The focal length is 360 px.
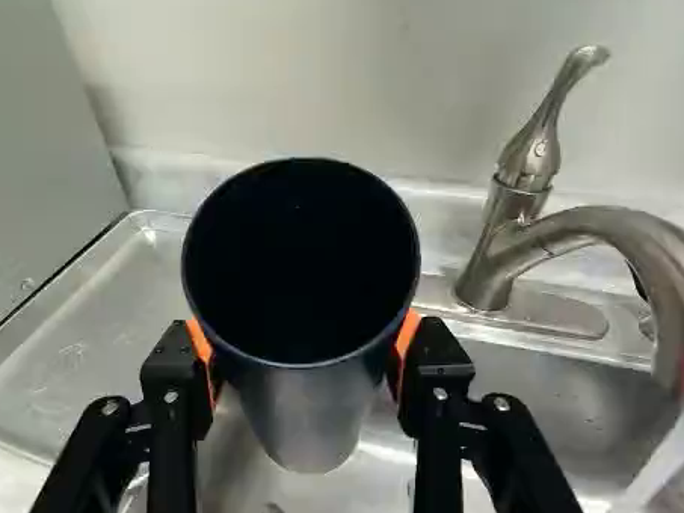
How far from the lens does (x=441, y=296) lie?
0.426m

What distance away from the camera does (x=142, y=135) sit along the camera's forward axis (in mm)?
486

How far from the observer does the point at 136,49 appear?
40.9 cm

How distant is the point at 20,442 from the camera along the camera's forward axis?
0.276 metres

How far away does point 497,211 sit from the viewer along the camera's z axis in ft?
1.134

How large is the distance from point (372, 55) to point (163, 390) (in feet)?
1.262

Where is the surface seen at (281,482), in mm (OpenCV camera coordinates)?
(-78, 284, 461)

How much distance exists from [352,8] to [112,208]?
0.389 m

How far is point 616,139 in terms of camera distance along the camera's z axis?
406mm

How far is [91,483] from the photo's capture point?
94mm

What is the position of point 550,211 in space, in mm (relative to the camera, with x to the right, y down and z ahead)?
(236, -52, 439)

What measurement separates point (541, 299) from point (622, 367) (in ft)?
0.305

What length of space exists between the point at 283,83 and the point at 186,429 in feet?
1.318

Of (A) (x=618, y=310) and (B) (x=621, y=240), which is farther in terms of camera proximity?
(A) (x=618, y=310)

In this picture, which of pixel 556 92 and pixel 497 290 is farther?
pixel 497 290

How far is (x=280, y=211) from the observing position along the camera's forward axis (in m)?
0.159

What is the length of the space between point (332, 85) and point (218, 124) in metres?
0.165

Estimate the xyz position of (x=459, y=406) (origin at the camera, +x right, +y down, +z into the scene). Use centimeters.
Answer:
(3.9, 5.1, 13.0)

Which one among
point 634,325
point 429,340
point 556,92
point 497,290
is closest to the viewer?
point 429,340

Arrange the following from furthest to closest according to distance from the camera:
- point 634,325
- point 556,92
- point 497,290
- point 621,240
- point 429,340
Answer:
point 634,325 > point 497,290 > point 556,92 > point 621,240 > point 429,340

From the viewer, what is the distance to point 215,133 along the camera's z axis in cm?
46.9

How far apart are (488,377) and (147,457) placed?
39.6 centimetres

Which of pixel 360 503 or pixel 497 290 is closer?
pixel 497 290
